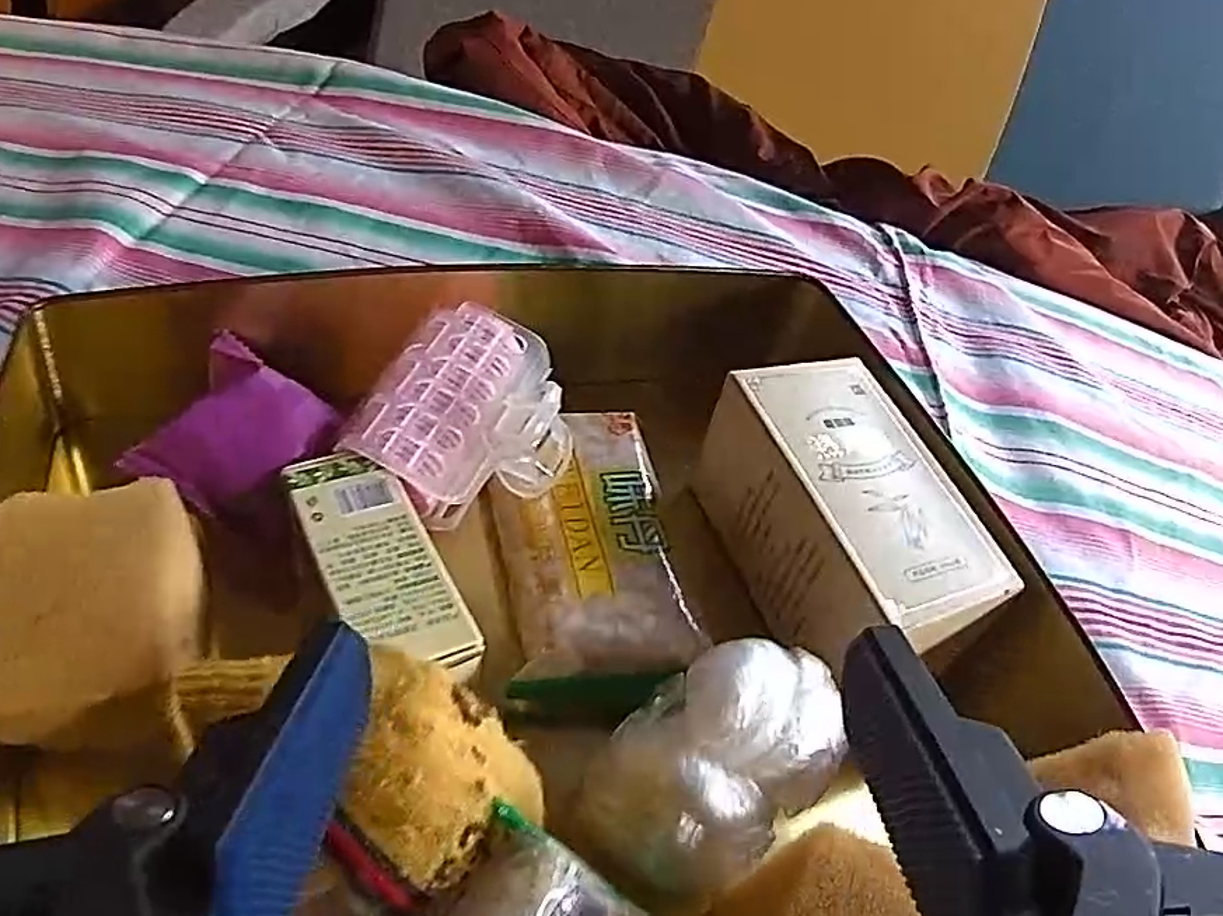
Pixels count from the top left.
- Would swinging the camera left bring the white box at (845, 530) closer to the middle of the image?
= no
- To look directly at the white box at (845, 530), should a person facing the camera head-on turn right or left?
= left
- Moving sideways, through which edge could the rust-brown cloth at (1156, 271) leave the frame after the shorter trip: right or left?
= right
